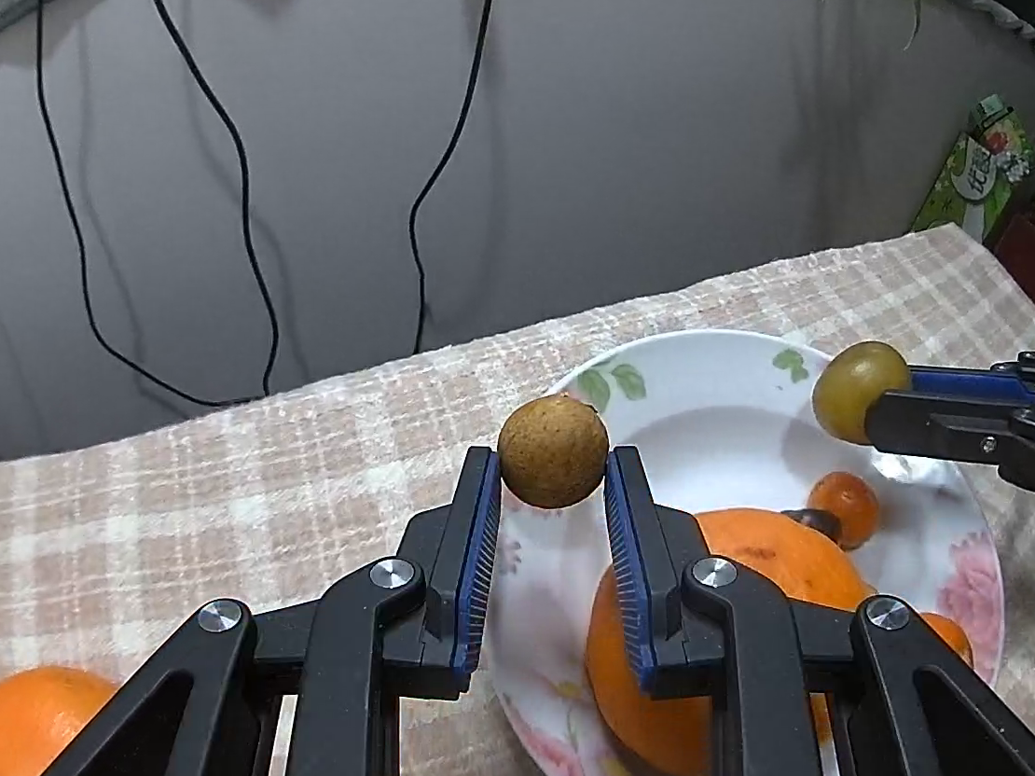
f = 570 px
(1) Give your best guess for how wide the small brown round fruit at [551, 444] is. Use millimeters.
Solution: About 23 millimeters.
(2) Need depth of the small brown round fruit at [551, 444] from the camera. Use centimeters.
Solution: Looks like 11.6 centimeters.
